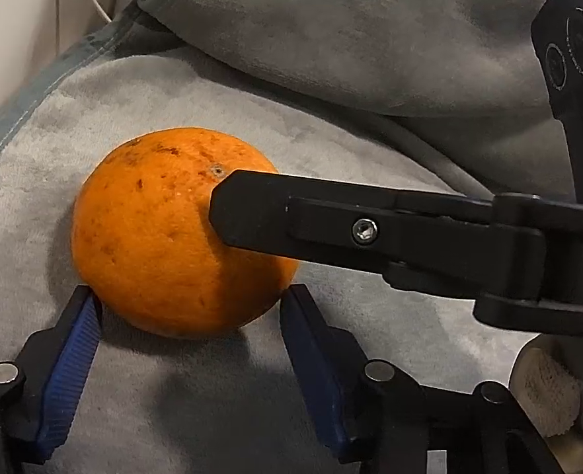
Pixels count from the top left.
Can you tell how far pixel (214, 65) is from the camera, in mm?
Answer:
Estimated at 231 millimetres.
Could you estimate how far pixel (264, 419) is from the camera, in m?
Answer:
Approximately 0.135 metres.
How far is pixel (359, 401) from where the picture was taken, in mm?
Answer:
The camera is 79 millimetres from pixel (359, 401).
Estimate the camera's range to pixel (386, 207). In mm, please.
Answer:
That's 87 millimetres.
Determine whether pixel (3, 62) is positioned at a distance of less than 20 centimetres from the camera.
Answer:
Yes.
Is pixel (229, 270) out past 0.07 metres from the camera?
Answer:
Yes.
